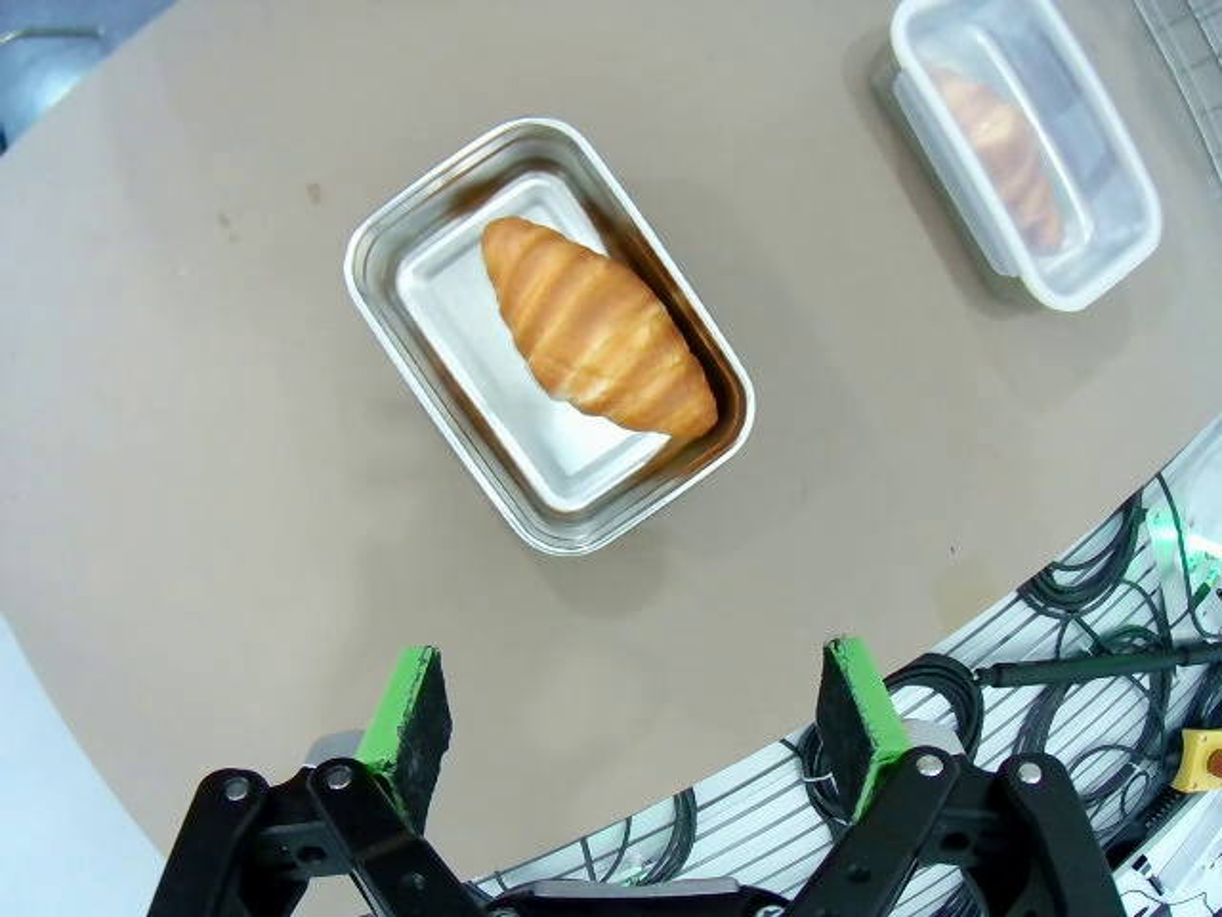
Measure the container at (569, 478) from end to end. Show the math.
Physical size ≈ 19.1 cm
Endpoints: (434, 168), (664, 503)
Apparent size = √((664 - 434)² + (503 - 168)²) = 406 px
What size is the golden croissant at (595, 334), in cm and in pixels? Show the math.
Physical size ≈ 12.2 cm
Endpoints: (524, 220), (655, 431)
Apparent size = √((655 - 524)² + (431 - 220)²) = 248 px
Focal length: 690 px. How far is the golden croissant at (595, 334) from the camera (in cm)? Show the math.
Distance from the camera = focal length × physical size / apparent size = 690 × 12.2 / 248 = 33.9 cm
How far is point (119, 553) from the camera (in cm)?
35.8
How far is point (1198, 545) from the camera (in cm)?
51.8
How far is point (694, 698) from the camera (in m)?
0.388
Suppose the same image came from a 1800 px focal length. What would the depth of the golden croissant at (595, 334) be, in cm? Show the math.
Distance from the camera = focal length × physical size / apparent size = 1800 × 12.2 / 248 = 88.5 cm
